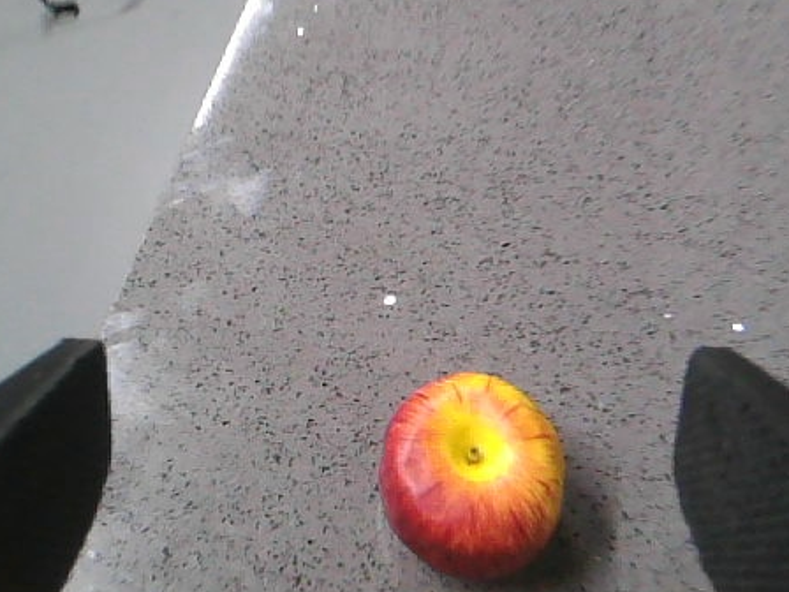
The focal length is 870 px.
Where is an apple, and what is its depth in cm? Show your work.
Position in the image: (471, 467)
Opposite edges: (455, 575), (489, 375)
Span in pixels = √((489 − 455)² + (575 − 375)²) = 203 px
Physical span ≈ 7.2 cm
Depth = focal length × physical span / span in pixels = 870 × 7.2 / 203 = 30.9 cm
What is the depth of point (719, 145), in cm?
48.9
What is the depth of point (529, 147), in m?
0.486
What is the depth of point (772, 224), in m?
0.459
